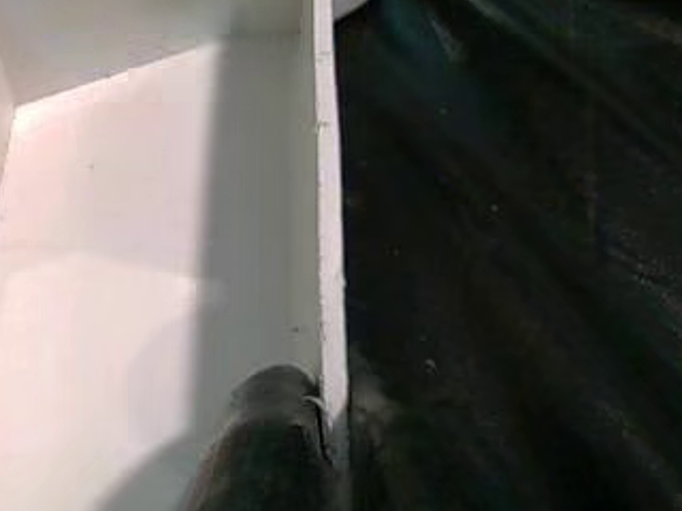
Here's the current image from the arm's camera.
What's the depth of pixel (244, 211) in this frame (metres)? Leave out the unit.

0.163

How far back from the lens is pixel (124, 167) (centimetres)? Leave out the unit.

14.5

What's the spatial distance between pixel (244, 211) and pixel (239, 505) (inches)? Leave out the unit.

4.1

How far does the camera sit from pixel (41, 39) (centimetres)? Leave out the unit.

15.4

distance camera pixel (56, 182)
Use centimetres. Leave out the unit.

14.5

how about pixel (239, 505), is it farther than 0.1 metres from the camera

no

